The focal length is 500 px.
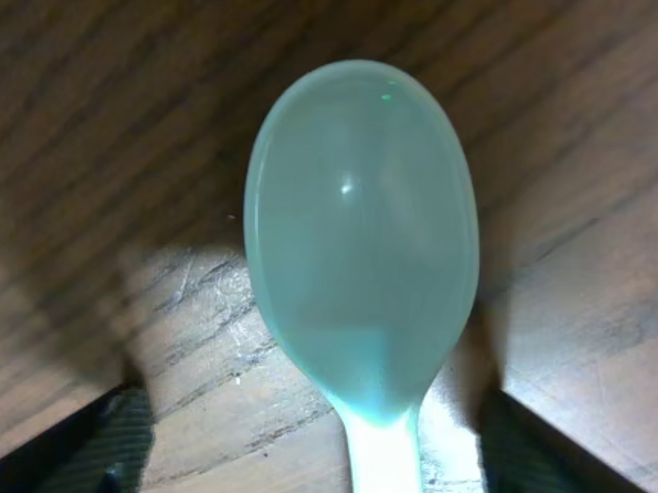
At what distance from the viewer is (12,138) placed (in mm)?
70

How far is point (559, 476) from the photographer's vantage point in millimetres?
66

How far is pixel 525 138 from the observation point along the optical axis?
0.237 feet

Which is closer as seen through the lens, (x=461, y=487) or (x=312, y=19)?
(x=312, y=19)

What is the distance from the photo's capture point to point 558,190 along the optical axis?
76 mm

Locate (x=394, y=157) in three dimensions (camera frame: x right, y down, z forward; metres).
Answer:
(0.009, -0.012, 0.069)

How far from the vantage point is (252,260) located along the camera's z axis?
73 millimetres

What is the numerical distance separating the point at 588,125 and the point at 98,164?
0.071 meters

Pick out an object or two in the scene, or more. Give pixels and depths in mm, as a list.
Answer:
- spoon (361, 249): 73 mm

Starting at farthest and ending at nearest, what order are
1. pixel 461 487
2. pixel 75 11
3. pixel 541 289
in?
1. pixel 461 487
2. pixel 541 289
3. pixel 75 11

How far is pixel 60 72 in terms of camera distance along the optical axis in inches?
2.61

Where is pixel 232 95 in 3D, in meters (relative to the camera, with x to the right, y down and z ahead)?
(-0.013, -0.021, 0.068)

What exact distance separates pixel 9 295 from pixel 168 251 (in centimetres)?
3.0

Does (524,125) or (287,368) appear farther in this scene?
(287,368)

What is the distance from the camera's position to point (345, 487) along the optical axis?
0.107 meters

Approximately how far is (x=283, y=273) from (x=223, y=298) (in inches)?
0.63

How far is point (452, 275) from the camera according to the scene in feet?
0.248

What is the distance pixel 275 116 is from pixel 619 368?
7.7 centimetres
